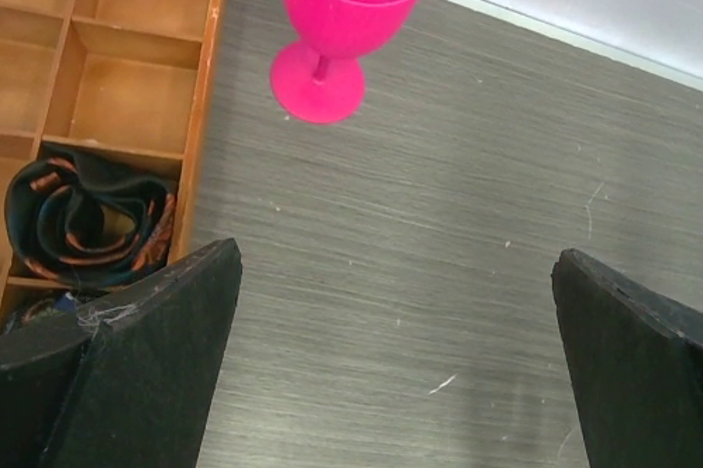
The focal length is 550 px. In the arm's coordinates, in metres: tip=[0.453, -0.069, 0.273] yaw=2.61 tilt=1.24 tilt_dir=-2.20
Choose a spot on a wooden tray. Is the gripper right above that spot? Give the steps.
Wooden tray: at (88, 6)
Going straight down, the gripper lands at: (287, 334)
Gap right in the image ≈ -0.159 m
Gap up in the image ≈ 0.213 m
Image right, in the arm's axes = (cos(yaw), sin(yaw)) = (cos(2.61), sin(2.61)) = (-0.862, 0.507)
Image up, in the arm's axes = (-sin(yaw), cos(yaw)) = (-0.507, -0.862)
Move = gap right × image right + gap up × image up = -0.159 × (-0.862, 0.507) + 0.213 × (-0.507, -0.862) = (0.029, -0.264) m
New position = tip + move = (0.453, -0.069) + (0.029, -0.264) = (0.482, -0.333) m
Length of the move = √(0.029² + (-0.264)²) = 0.266 m
Lined up (within 0.02 m)? 0.266 ≥ 0.02, so no
